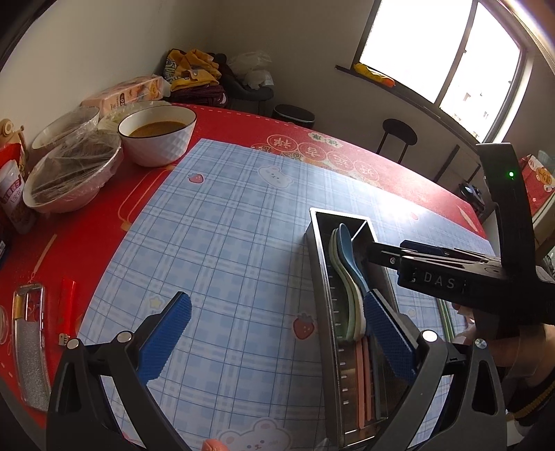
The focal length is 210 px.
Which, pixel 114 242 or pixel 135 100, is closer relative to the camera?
pixel 114 242

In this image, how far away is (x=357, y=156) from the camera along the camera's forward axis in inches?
20.68

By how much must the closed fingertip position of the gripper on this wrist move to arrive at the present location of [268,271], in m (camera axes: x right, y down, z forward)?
(-0.009, 0.013, 0.119)

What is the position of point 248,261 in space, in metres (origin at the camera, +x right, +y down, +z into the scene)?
(-0.033, 0.037, 0.252)

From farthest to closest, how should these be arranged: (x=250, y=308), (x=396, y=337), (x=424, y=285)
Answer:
(x=250, y=308)
(x=424, y=285)
(x=396, y=337)

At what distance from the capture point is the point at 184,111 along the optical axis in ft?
1.119

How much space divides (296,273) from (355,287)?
0.074 meters

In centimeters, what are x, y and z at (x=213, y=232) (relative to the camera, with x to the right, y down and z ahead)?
(-8.0, 0.3, 26.7)

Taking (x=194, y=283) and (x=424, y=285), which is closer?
(x=424, y=285)

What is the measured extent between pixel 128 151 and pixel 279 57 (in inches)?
42.23

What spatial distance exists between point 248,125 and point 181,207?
0.325 metres

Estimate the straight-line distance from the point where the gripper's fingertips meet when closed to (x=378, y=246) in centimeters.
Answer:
10.3

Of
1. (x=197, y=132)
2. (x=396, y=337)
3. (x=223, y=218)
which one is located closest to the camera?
(x=396, y=337)

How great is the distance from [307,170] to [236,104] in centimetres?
93.5

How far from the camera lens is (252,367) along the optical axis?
17.6 centimetres

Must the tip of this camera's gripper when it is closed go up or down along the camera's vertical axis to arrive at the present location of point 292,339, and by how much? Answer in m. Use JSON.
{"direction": "down", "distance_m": 0.079}

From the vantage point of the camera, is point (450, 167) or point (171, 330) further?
point (450, 167)

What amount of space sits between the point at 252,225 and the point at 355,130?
3.914ft

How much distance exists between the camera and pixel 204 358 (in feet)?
0.558

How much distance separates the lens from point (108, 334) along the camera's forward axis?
15.1 cm

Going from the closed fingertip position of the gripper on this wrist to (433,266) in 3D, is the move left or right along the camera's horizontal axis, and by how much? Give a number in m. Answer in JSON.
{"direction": "right", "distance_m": 0.095}

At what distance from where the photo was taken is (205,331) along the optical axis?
18.9cm

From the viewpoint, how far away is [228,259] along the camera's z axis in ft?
0.813

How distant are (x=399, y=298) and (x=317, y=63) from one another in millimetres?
1211

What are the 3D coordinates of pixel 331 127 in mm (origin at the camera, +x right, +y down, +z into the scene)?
(342, -633, 1176)

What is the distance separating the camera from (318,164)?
44.0 centimetres

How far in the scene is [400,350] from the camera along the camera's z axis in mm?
65
